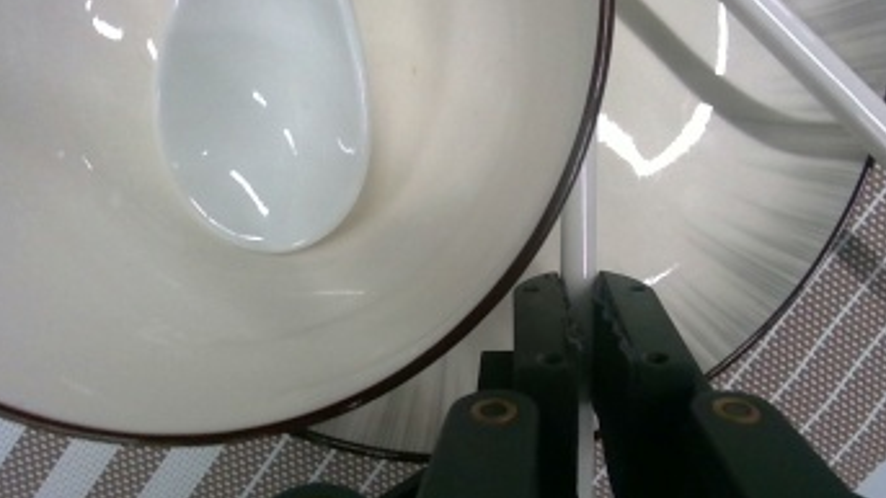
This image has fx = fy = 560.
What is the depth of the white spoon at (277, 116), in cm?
12.7
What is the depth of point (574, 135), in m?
0.061
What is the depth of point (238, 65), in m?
0.127
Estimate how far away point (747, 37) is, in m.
0.130
